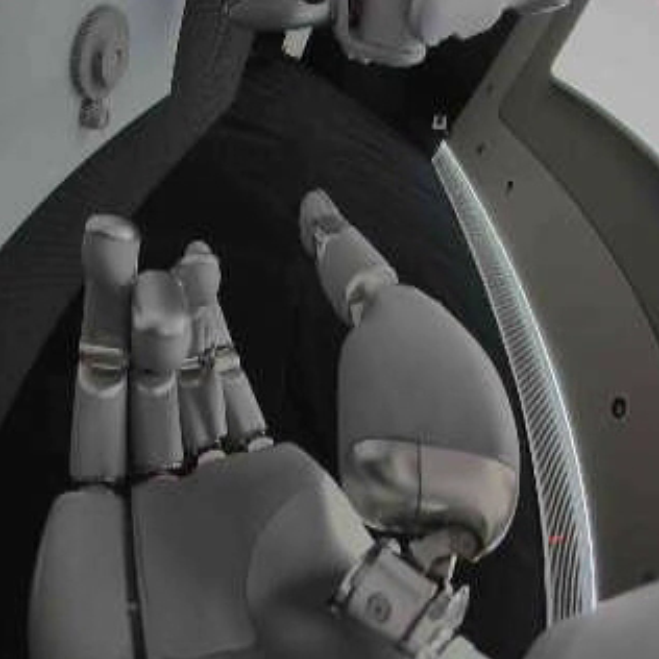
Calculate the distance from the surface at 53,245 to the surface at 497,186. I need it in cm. The surface at 53,245 and the surface at 497,186 are 244.7 cm apart.
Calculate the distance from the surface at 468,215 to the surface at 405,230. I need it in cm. The surface at 468,215 and the surface at 405,230 are 94.9 cm apart.
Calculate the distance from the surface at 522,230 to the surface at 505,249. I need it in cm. The surface at 522,230 and the surface at 505,249 are 15.4 cm apart.
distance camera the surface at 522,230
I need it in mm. The surface at 522,230 has a depth from the camera of 1618 mm.
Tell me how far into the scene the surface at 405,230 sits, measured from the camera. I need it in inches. The camera sees the surface at 405,230 at a depth of 57.7 in.
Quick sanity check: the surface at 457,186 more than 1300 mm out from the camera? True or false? true
